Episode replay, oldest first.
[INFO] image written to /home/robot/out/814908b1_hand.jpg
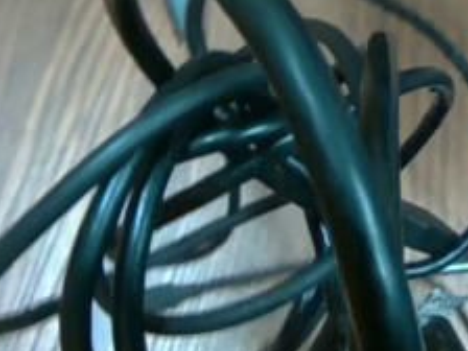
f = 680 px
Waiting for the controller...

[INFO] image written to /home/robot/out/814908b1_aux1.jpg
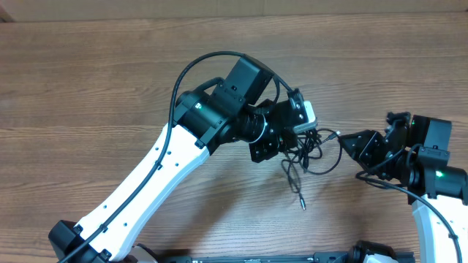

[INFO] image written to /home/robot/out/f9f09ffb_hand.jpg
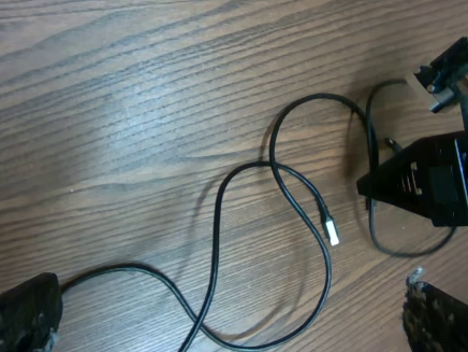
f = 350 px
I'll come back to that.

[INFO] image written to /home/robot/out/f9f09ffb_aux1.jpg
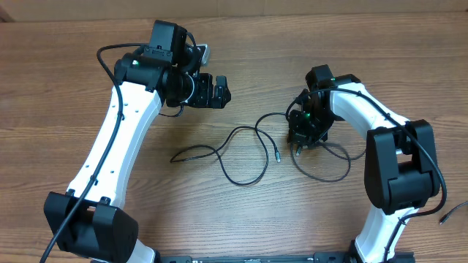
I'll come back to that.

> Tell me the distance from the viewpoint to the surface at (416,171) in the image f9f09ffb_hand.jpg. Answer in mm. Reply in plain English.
It's roughly 288 mm from the lens.
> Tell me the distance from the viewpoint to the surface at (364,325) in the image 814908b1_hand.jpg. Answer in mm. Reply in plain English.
Looks like 76 mm.
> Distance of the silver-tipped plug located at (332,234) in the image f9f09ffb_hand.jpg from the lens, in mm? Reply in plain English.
Depth: 351 mm.
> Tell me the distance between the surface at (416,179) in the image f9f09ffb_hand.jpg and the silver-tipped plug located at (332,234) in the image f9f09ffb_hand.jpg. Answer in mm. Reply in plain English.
~98 mm
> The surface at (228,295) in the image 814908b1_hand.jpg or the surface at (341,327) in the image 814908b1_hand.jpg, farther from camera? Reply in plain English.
The surface at (228,295) in the image 814908b1_hand.jpg is deeper.
